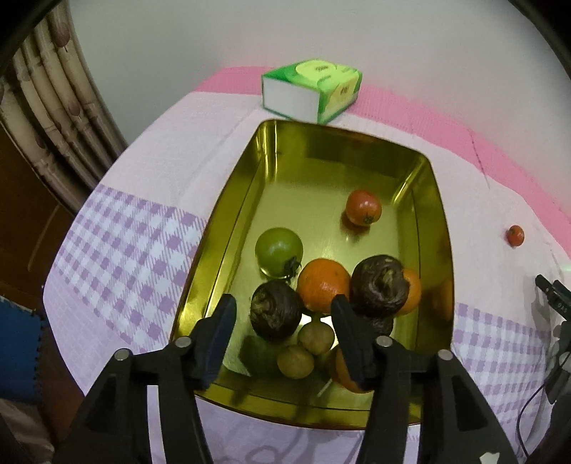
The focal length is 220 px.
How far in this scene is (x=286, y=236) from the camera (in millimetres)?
151

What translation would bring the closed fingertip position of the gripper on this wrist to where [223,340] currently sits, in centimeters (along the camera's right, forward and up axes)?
(-2.7, -4.3, -0.8)

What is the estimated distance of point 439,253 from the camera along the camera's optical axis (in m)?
0.145

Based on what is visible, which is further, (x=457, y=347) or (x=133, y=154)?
(x=133, y=154)

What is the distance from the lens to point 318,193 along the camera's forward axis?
210 mm

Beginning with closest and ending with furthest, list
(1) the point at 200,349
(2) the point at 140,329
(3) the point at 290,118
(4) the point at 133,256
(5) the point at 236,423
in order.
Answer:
(1) the point at 200,349, (5) the point at 236,423, (2) the point at 140,329, (4) the point at 133,256, (3) the point at 290,118

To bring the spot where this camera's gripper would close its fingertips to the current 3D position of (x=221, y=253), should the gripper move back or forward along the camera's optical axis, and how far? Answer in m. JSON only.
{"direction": "forward", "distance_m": 0.041}

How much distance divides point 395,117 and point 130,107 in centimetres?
88.9

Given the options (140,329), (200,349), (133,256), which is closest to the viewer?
(200,349)

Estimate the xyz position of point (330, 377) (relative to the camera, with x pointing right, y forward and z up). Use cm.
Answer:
(3.4, 13.9, -10.0)

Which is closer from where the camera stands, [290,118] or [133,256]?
[133,256]

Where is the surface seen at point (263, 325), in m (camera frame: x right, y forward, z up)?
(-0.013, 0.130, -0.051)

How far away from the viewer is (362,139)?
0.190 m

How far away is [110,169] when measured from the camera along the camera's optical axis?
23.9 cm

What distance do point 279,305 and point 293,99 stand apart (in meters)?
0.250

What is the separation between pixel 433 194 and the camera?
164 millimetres

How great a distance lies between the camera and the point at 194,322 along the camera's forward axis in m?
0.135

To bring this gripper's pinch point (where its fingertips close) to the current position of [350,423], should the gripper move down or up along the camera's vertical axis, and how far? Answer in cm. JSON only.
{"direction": "down", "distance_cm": 7.3}

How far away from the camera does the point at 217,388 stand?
123 mm

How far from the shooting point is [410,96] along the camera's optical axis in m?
0.322

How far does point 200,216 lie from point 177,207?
0.030 metres

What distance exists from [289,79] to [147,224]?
0.240 m

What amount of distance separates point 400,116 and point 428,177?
7.98 inches

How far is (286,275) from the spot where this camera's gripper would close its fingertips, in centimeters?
2.8

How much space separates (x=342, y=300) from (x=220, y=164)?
200 millimetres

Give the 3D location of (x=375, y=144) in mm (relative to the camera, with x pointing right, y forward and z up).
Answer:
(91, 191, 98)

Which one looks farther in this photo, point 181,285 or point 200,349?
point 181,285
